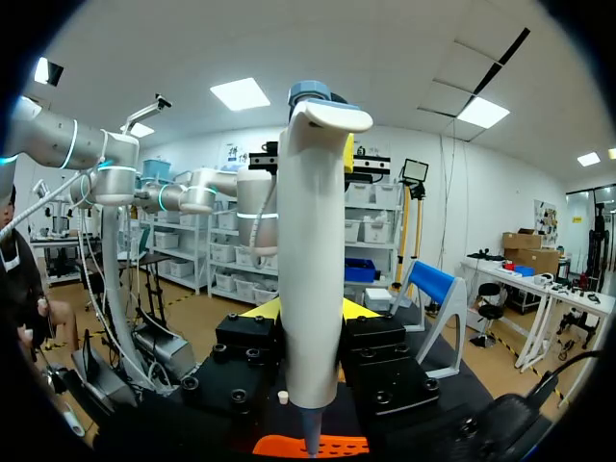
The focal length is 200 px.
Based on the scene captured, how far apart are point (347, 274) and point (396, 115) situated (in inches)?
84.18

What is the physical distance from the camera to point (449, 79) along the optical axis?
1.28m

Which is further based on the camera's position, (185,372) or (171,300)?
(171,300)

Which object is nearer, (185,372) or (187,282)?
(185,372)

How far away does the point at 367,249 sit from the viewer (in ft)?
8.66

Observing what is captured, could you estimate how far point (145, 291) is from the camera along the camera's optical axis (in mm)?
2067

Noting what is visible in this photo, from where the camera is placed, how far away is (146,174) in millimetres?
2542

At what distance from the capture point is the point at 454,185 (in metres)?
2.46

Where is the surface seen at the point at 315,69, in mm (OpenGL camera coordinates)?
(29, 1546, -1596)

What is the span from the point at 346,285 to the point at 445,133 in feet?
8.86

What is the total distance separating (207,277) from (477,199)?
419.3cm

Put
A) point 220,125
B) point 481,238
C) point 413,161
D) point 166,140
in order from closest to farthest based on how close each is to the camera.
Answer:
point 413,161
point 481,238
point 220,125
point 166,140

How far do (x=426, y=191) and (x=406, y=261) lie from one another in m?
1.03

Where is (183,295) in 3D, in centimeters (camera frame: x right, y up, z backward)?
(-180.2, -98.1, -230.3)

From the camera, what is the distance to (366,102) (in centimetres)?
210.3

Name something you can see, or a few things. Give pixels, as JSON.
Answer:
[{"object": "pipette", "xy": [310, 213]}]

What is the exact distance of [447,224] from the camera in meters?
2.48

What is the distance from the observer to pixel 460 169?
7.998ft
